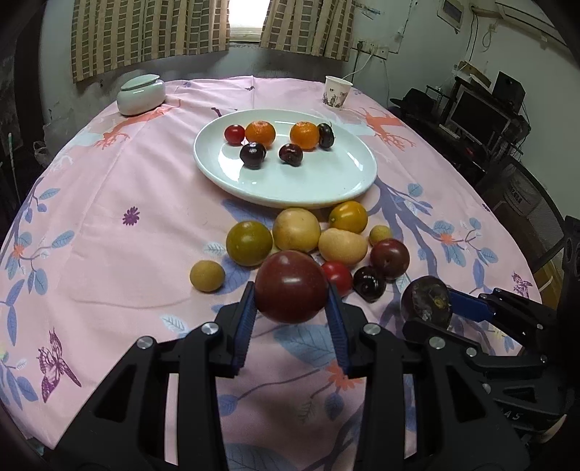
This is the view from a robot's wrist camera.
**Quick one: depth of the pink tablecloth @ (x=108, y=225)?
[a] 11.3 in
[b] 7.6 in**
[b] 7.6 in

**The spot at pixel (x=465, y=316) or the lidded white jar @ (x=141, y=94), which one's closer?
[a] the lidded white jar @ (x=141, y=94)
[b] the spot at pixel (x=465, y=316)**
[b] the spot at pixel (x=465, y=316)

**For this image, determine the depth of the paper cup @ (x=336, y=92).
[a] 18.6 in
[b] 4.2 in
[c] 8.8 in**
[a] 18.6 in

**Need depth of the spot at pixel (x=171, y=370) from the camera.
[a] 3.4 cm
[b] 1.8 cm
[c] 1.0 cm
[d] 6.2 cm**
[d] 6.2 cm

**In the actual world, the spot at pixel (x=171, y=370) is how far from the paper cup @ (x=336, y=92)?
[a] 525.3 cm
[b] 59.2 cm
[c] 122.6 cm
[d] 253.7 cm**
[b] 59.2 cm

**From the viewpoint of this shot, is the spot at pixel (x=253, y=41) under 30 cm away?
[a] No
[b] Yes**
[a] No

